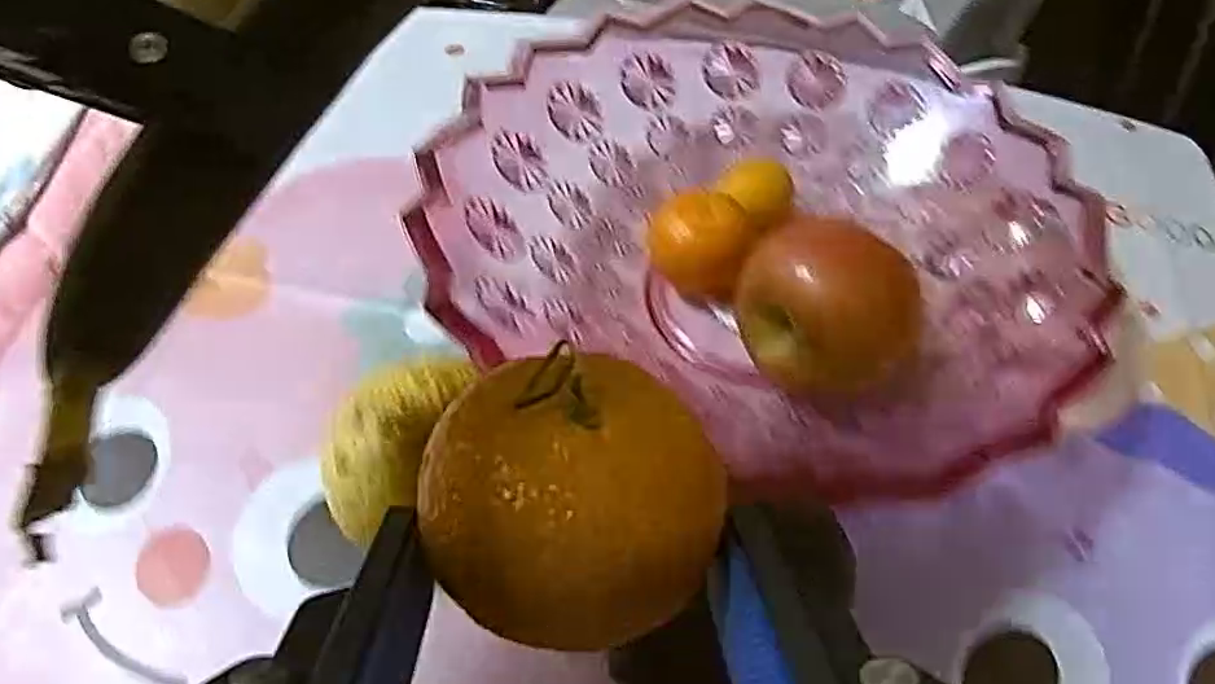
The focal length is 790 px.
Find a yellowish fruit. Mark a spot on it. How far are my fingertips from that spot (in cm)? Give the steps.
Where the fingertips would meet: pixel (576, 537), depth: about 12.9 cm
Yellowish fruit: pixel (374, 450), depth: about 23.2 cm
Forward = object depth - fingertip depth = 23.2 - 12.9 = 10.3 cm
Right of the fingertips: about -6.0 cm
Down from the fingertips: about 0.3 cm
Total distance = sqrt(forward^2 + right^2 + down^2) = sqrt(10.3^2 + (-6.0)^2 + 0.3^2) = 11.9 cm
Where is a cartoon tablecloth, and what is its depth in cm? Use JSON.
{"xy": [1149, 593], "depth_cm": 23.2}
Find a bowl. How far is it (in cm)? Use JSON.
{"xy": [567, 127], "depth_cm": 35.4}
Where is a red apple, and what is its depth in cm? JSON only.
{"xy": [827, 302], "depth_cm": 25.9}
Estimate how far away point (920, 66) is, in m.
0.343
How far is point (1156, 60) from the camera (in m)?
0.638
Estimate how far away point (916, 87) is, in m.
0.346
